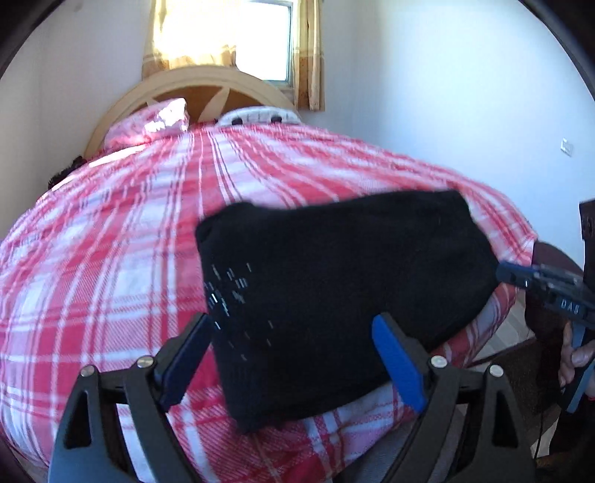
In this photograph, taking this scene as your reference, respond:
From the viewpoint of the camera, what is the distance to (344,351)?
0.115 meters

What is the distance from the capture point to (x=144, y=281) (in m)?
0.175

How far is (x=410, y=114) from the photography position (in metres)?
1.341

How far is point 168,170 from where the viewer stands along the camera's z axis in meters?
0.447

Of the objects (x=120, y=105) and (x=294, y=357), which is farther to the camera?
(x=120, y=105)

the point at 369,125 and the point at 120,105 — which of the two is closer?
the point at 120,105

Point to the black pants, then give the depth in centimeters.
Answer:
[345, 293], 13.6 centimeters

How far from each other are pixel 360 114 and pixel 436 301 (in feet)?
7.047

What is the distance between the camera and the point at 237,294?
0.438 ft

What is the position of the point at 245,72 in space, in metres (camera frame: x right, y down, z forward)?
(-0.329, -1.324, 1.266)

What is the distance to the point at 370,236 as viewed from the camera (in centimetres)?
16.4

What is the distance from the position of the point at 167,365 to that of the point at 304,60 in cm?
201.0

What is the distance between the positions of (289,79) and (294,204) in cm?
184.5

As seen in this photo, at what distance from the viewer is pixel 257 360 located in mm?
111

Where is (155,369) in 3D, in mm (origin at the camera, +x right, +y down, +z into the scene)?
(-47, 40, 61)

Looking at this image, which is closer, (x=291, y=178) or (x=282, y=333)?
(x=282, y=333)

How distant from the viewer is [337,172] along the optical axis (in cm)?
37.7

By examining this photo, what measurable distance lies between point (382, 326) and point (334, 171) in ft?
1.159
